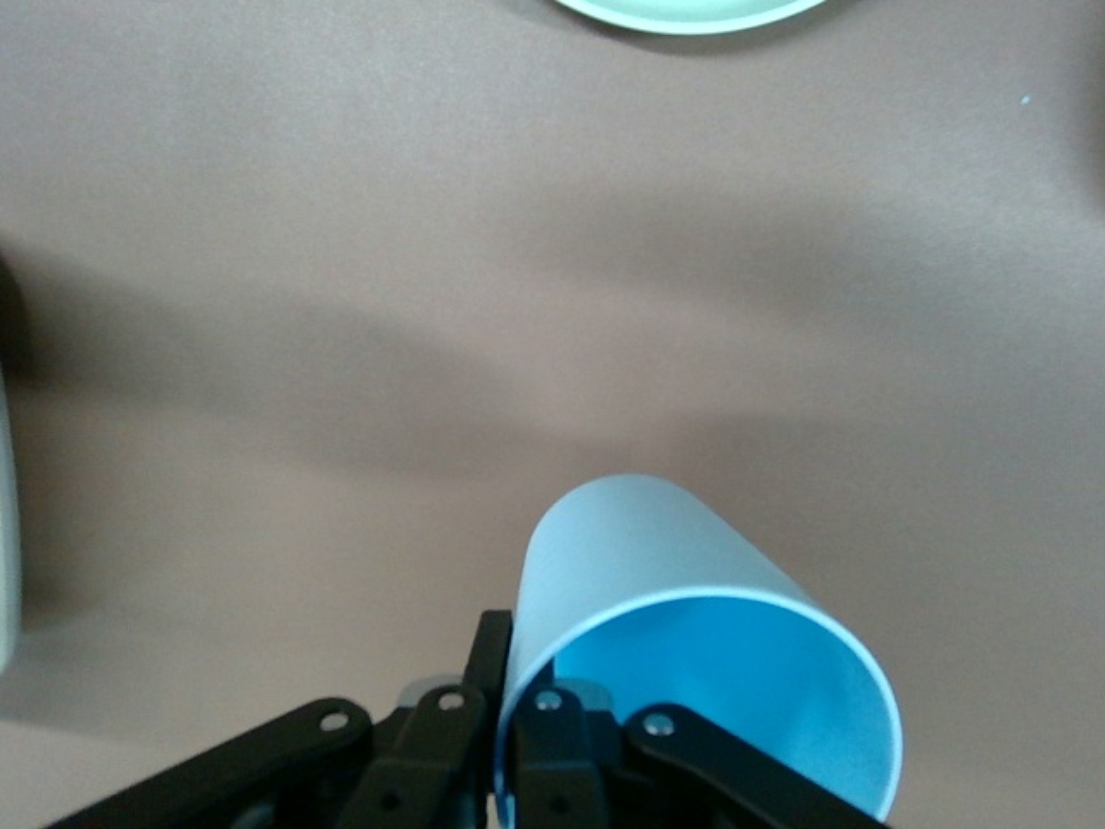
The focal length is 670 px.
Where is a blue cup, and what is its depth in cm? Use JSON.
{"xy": [646, 600], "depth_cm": 12.1}
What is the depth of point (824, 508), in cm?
30.5
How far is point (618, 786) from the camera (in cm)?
10.9
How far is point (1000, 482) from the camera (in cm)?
29.7
